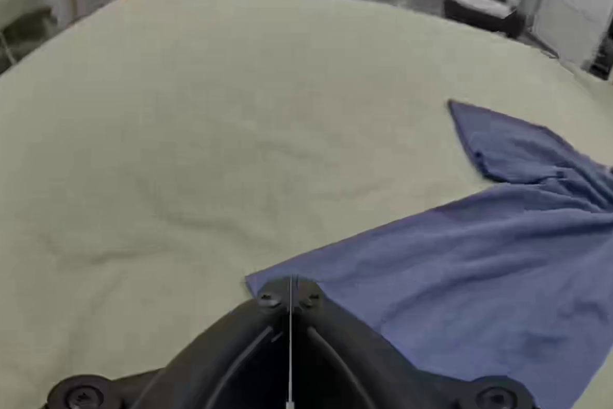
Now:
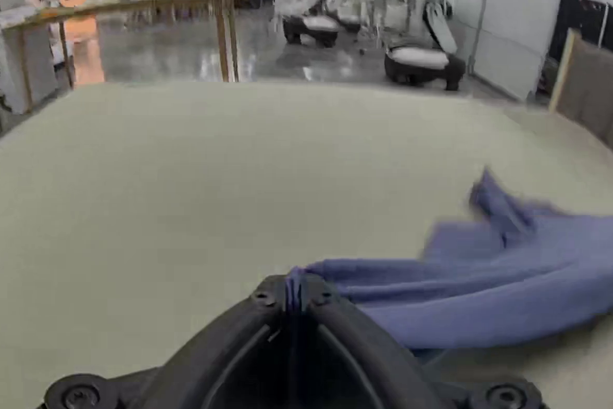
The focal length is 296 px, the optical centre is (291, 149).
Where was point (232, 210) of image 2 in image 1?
[327, 110]
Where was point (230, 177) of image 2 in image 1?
[320, 79]
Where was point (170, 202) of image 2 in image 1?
[256, 97]
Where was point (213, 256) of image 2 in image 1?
[312, 153]
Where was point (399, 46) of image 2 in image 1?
out of view
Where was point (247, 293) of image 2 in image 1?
[354, 195]
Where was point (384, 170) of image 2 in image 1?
[472, 96]
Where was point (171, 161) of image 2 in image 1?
[251, 58]
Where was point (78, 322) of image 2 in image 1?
[149, 223]
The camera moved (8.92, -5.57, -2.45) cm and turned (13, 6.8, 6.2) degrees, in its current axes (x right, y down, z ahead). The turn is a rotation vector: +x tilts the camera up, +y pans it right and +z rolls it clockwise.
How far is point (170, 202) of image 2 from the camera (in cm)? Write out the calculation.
Match in image 1: (256, 97)
Lens distortion: too large to triangulate
Depth by eye ≈ 43.9 cm
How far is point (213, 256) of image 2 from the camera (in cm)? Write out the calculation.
Match in image 1: (312, 153)
Lens distortion: too large to triangulate
Depth by eye ≈ 35.6 cm
